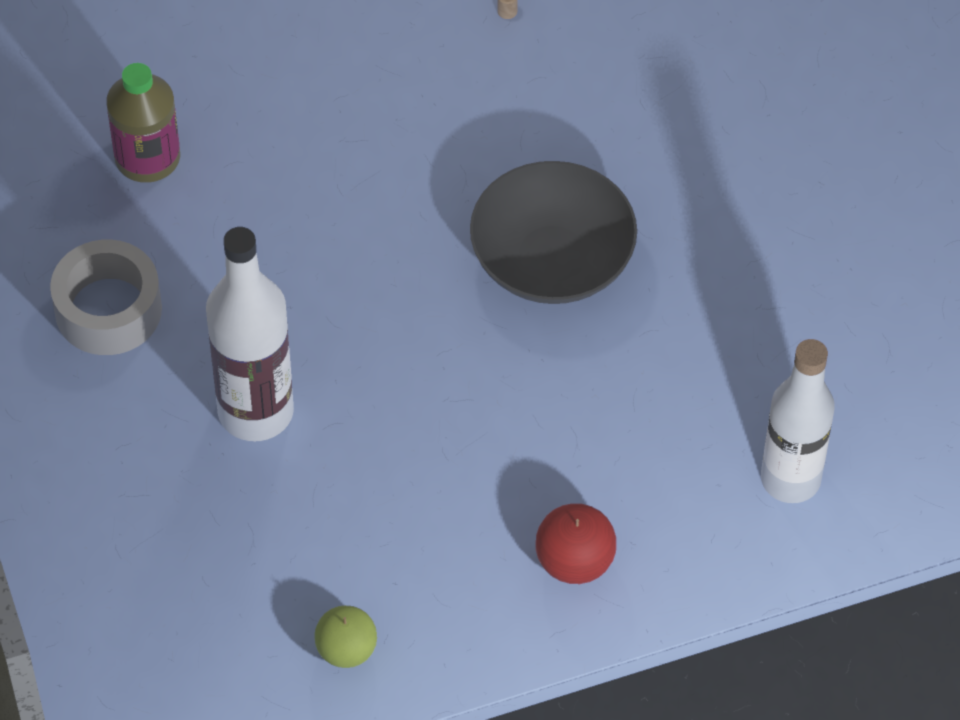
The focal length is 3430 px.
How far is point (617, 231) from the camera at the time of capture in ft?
11.494

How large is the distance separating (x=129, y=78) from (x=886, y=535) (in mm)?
884

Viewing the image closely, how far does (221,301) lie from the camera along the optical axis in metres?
3.223

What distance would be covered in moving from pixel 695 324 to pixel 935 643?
715 millimetres

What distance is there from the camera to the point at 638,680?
3.970 m

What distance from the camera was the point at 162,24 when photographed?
3.666 meters

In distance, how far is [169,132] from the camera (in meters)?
3.508

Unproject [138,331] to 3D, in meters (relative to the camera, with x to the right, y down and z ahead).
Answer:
(-0.342, -0.029, 3.431)

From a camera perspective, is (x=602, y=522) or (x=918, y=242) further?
(x=918, y=242)

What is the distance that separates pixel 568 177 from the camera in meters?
3.524

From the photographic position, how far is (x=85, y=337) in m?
3.423

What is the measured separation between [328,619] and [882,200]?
0.764 meters

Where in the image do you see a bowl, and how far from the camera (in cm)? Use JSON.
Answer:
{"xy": [553, 231], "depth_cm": 352.4}

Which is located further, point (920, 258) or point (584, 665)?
point (920, 258)

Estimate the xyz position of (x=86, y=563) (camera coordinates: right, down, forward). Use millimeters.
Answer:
(-381, 197, 3320)

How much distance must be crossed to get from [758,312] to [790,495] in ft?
0.733

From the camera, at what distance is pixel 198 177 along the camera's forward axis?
356.2cm
